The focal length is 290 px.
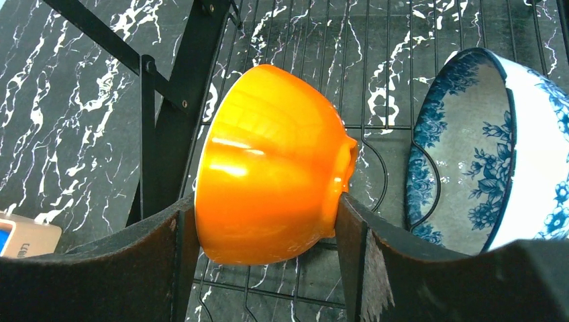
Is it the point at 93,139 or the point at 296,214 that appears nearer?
the point at 296,214

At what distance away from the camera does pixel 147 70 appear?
0.175 metres

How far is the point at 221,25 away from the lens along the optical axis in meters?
0.272

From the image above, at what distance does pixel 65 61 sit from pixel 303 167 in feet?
1.298

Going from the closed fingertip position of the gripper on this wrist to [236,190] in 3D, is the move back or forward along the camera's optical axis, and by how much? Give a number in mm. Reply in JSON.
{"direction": "back", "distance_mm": 39}

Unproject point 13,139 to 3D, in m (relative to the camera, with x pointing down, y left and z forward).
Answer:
(-0.029, 0.320, 0.338)

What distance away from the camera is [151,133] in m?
0.188

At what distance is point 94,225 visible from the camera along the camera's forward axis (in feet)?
0.903

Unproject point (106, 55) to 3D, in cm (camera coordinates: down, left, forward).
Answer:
(-13.1, 21.6, 34.8)

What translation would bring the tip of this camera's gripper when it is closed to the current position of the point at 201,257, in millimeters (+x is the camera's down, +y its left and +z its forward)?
(60, 62, 92)

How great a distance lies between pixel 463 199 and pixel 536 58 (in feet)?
0.475

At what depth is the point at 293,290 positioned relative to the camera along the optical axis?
217 millimetres

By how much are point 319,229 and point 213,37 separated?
211mm

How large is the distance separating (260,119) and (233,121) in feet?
0.034

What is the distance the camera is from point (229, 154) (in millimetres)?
110

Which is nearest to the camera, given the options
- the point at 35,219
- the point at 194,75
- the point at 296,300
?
the point at 296,300

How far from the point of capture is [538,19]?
0.239 m

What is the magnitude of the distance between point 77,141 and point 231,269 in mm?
228

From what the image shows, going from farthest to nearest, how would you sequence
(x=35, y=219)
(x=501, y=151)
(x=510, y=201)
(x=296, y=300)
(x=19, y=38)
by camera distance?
(x=19, y=38) → (x=35, y=219) → (x=296, y=300) → (x=501, y=151) → (x=510, y=201)

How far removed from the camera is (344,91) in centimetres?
26.0

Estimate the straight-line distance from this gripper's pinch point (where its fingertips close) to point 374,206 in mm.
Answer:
107

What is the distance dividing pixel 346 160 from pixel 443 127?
0.336ft

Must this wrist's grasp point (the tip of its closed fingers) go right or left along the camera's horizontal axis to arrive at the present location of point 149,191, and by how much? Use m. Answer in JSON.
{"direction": "left", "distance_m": 0.081}

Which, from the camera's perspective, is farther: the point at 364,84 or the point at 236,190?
the point at 364,84

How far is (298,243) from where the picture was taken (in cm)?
12.9

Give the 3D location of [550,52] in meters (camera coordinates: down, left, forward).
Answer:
(-0.088, -0.210, 0.228)

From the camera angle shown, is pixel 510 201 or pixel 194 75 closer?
pixel 510 201
